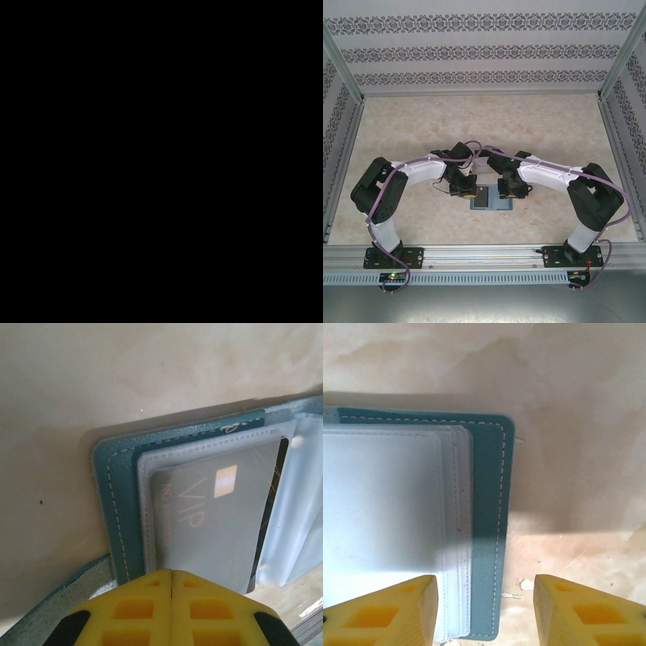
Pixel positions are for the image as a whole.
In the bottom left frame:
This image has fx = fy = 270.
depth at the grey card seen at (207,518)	10 cm
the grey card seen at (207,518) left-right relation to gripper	Right
